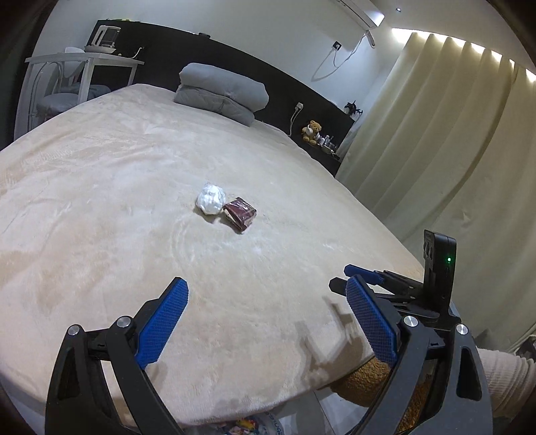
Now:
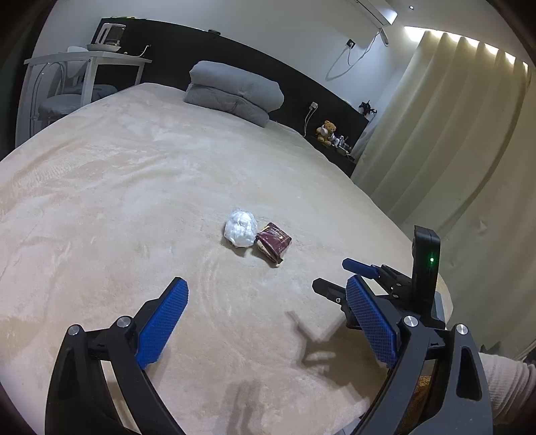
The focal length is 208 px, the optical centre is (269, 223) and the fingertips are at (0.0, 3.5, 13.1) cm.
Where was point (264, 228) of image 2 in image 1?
[231, 200]
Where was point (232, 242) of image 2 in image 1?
[202, 210]
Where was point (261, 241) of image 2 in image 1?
[227, 210]
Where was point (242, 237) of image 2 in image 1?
[210, 205]
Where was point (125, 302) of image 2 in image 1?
[109, 243]
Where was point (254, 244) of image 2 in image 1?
[221, 212]
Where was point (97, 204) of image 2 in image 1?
[94, 178]
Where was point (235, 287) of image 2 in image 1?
[200, 243]
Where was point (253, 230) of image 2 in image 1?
[220, 199]
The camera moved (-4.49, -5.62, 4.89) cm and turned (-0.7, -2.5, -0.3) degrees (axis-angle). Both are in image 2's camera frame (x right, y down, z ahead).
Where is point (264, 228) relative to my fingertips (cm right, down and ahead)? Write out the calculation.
Same point in image 1: (231, 200)
Lens distortion: small
Without the rotation = (231, 200) rotated by (0.7, 2.5, 0.3) degrees = (240, 197)
Parallax in y = 197 - 228 = -31 px
Pixels from centre = 197 - 223 = -26 px
Depth = (focal length * move down - pixels from centre * move ahead) / parallax = (208 * (-5.62) - (-26) * 4.89) / (-31) = (-1168.96 - (-127.14)) / (-31) = -1041.82 / (-31) = 33.6 cm
Right of the camera = (x - centre x) * depth / focal length = (264 - 269) * 33.6 / 208 = -0.8 cm
Down from the camera = (y - centre y) * depth / focal length = (228 - 223) * 33.6 / 208 = 0.8 cm
Offset = (right, down, depth) - fingertips = (-0.8, 0.8, 33.6) - (0.0, 3.5, 13.1) = (-0.8, -2.7, 20.5) cm
Is that point where the fingertips would close? no
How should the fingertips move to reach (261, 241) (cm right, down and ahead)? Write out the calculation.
Same point in image 1: (227, 210)
Lens distortion: small
Without the rotation = (227, 210) rotated by (0.7, 2.5, 0.3) degrees = (236, 207)
Parallax in y = 207 - 241 = -34 px
Pixels from centre = 207 - 223 = -16 px
Depth = (focal length * move down - pixels from centre * move ahead) / parallax = (208 * (-5.62) - (-16) * 4.89) / (-34) = (-1168.96 - (-78.24)) / (-34) = -1090.72 / (-34) = 32.1 cm
Right of the camera = (x - centre x) * depth / focal length = (261 - 269) * 32.1 / 208 = -1.2 cm
Down from the camera = (y - centre y) * depth / focal length = (241 - 223) * 32.1 / 208 = 2.8 cm
Offset = (right, down, depth) - fingertips = (-1.2, 2.8, 32.1) - (0.0, 3.5, 13.1) = (-1.2, -0.7, 19.0) cm
Is that point where the fingertips would close? no
